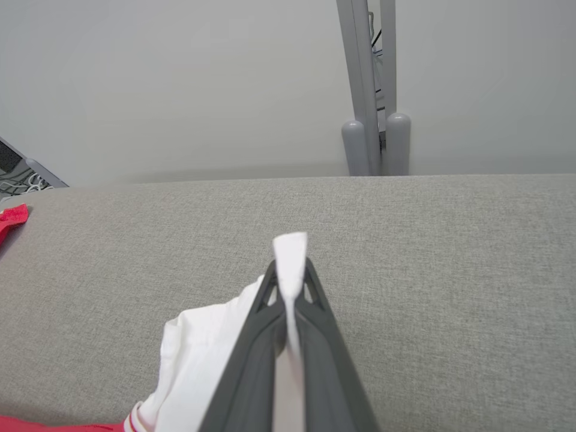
- What's the distance from my viewpoint to the spot at pixel (524, 389)? Reply in plain English.
- Measured from the camera, the spot at pixel (524, 389) is 13.4cm away.
- As seen in the photo, which lies farther from the camera: the spot at pixel (123, 177) or the spot at pixel (113, 245)? Reply in plain English.
- Of the spot at pixel (123, 177) and the spot at pixel (113, 245), the more remote from the camera is the spot at pixel (123, 177).
- What is the distance between the spot at pixel (113, 245) and the spot at pixel (297, 168), measured point to point? Reply in plain English.
- Going straight from the spot at pixel (113, 245) to the spot at pixel (297, 168) covers 40.2cm.
- What's the range from the camera to the spot at pixel (222, 170)? Reply in plain English.
- In camera coordinates, the spot at pixel (222, 170) has a depth of 69.3cm.
